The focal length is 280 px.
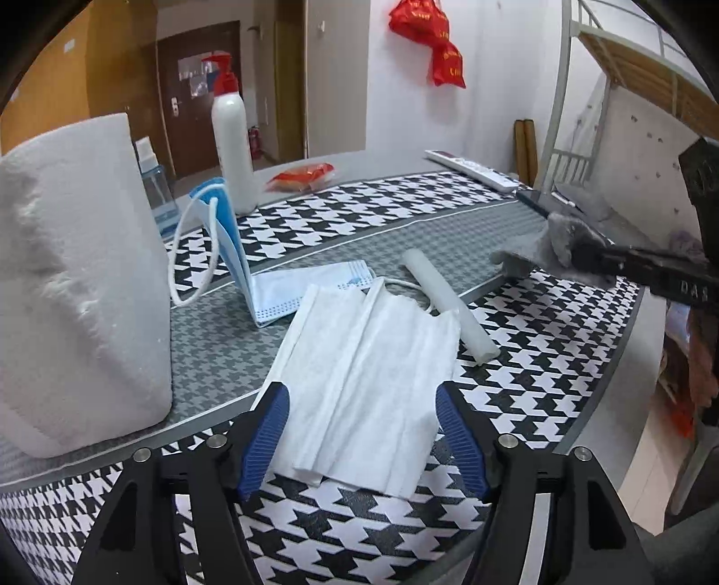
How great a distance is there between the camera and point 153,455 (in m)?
0.061

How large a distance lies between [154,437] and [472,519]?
0.179 metres

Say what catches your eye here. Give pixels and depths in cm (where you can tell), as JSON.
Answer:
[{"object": "cloth", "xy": [548, 243], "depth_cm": 14.9}, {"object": "blue mask", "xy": [224, 234], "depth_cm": 12.2}, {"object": "white foam block", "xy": [81, 279]}, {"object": "white foam bar", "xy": [449, 306], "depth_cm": 17.8}]

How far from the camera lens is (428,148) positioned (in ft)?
4.508

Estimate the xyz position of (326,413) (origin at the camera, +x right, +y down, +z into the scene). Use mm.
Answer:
(-17, 49, 128)

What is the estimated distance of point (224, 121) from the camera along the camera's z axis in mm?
207

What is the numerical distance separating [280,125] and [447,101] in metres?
1.663

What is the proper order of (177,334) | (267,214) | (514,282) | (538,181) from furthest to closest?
(538,181), (267,214), (514,282), (177,334)

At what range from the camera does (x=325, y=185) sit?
1.125ft

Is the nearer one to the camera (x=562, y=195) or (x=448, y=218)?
(x=448, y=218)

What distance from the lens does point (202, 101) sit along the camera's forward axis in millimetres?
2175

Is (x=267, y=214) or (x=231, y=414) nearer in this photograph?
(x=231, y=414)

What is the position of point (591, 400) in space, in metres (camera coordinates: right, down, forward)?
(0.161, 0.061, 0.136)

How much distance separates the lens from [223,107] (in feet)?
0.651

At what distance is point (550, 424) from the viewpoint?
12.9 centimetres

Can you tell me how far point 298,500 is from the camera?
0.106 meters

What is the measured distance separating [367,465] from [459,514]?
53 mm

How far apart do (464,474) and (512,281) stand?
0.190m
